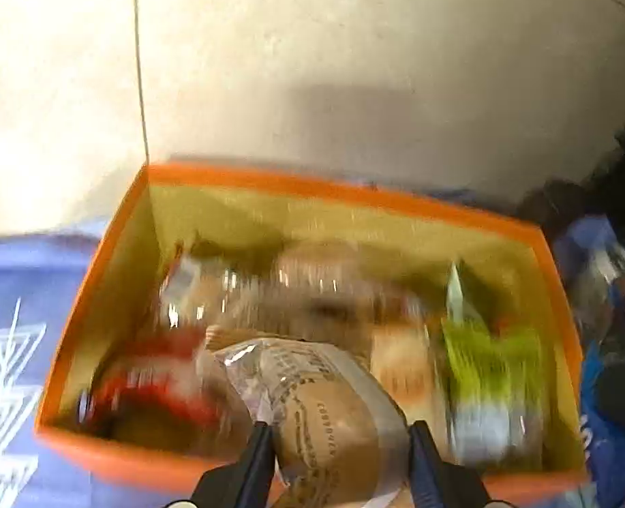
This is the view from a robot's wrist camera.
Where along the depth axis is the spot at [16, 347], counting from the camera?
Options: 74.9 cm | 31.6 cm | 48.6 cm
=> 31.6 cm
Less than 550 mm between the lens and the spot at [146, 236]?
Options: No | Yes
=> Yes
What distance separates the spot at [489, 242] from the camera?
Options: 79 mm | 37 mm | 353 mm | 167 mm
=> 353 mm
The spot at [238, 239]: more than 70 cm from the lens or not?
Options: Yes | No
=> No
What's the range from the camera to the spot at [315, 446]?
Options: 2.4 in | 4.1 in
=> 4.1 in
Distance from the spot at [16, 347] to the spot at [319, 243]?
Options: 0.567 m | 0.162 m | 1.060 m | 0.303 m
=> 0.303 m
